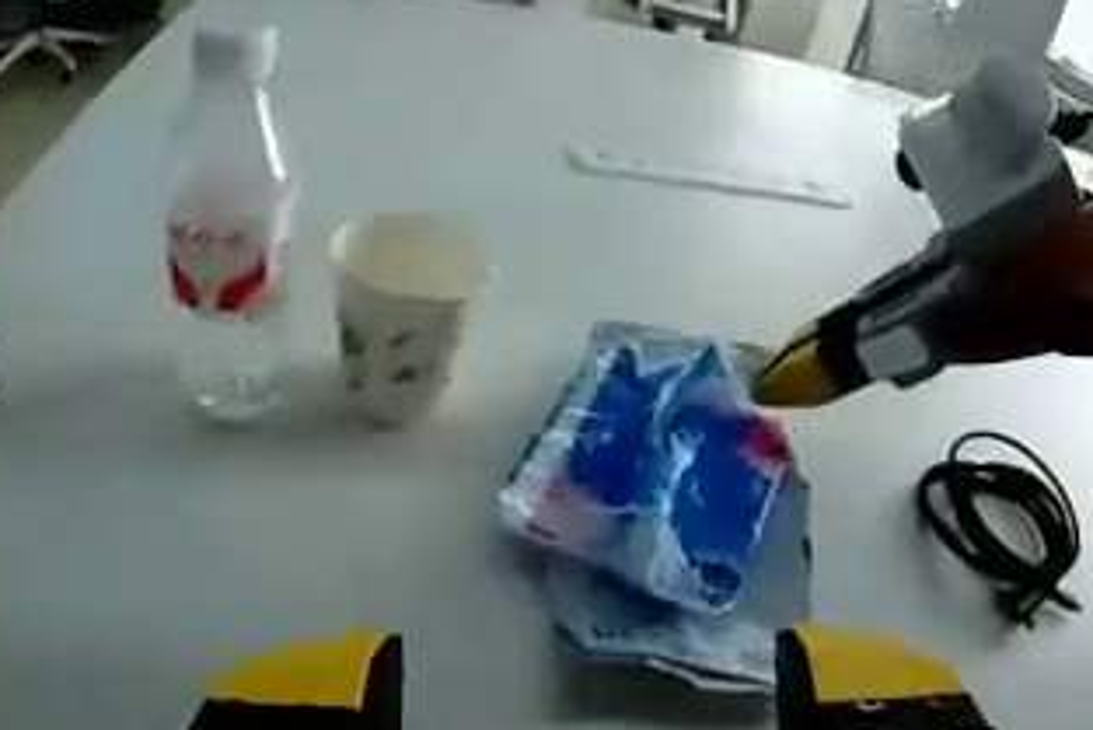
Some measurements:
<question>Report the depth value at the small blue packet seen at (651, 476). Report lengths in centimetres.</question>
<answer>About 30.6cm.</answer>
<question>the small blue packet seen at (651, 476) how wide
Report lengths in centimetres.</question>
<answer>About 10.9cm.</answer>
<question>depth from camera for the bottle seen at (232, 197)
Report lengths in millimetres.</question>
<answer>About 250mm.</answer>
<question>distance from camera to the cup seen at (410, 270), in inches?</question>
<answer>About 13.2in.</answer>
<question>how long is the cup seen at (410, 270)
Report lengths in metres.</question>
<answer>About 0.095m.</answer>
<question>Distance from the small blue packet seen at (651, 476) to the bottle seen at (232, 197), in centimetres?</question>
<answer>About 20.2cm.</answer>
